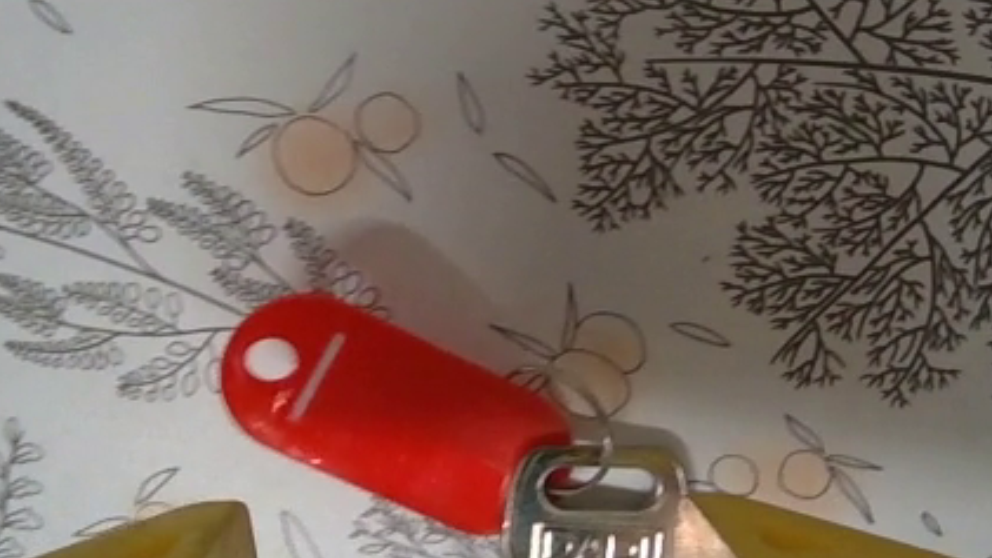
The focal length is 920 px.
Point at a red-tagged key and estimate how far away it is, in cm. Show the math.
Pixel: (331, 384)
Endpoints: (231, 338), (514, 472)
Span in pixels = √((514 − 231)² + (472 − 338)²) = 313 px
Physical span ≈ 4.1 cm
Depth = focal length × physical span / span in pixels = 920 × 4.1 / 313 = 12.1 cm
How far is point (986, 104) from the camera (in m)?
0.113
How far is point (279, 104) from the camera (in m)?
0.126
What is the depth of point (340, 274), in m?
0.127
